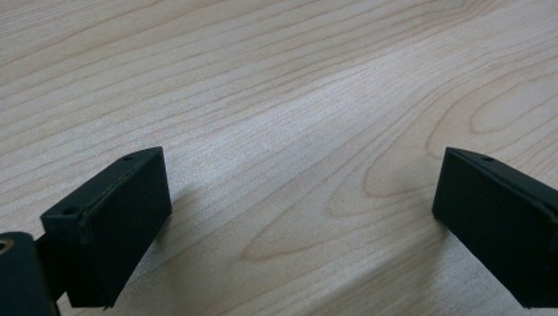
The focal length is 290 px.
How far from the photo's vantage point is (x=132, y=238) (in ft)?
0.255

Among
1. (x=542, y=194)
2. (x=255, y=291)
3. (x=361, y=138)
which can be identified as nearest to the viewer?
(x=542, y=194)

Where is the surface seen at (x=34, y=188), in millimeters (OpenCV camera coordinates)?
(-104, 13, 121)

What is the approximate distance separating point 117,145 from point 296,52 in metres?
0.102

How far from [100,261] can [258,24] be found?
0.144 metres

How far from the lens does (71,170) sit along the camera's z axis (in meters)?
0.125

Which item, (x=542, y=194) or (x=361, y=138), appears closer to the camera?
(x=542, y=194)

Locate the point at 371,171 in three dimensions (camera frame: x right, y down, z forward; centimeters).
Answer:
(4.2, 0.6, 12.8)

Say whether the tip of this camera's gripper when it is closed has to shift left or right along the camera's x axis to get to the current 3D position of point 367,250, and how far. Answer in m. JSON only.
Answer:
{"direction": "right", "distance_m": 0.026}

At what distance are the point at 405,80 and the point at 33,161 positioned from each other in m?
0.182

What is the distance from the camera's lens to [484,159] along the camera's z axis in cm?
8.1

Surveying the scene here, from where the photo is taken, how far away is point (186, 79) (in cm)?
14.7

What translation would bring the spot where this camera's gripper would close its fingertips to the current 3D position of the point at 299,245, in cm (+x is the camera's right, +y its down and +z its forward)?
(-0.1, 2.7, 0.1)

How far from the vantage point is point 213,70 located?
0.151 meters

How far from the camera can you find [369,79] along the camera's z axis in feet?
0.487

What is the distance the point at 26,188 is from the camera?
4.76 inches

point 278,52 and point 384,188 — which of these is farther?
point 278,52

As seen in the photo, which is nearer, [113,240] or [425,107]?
[113,240]

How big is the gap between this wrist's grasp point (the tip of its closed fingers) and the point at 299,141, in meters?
0.025

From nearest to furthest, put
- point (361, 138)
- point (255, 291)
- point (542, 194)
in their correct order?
point (542, 194), point (255, 291), point (361, 138)

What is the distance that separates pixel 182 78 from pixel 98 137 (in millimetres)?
49

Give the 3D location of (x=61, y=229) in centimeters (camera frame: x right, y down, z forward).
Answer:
(-4.6, 1.5, 6.0)

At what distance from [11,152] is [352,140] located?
0.509 ft

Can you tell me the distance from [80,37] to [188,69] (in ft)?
0.220

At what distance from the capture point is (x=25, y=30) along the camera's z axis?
0.160m

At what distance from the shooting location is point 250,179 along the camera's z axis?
125 millimetres

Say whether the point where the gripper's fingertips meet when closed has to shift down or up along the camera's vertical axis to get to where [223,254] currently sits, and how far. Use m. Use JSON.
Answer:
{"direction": "down", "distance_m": 0.030}
